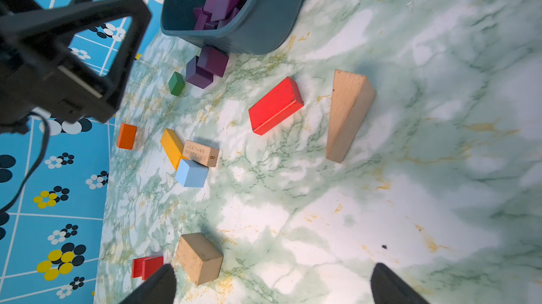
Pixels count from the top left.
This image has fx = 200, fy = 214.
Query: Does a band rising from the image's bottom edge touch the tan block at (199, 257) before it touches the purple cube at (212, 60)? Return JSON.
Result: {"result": "yes"}
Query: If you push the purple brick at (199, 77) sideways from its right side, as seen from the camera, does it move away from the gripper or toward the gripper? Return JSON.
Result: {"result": "away from the gripper"}
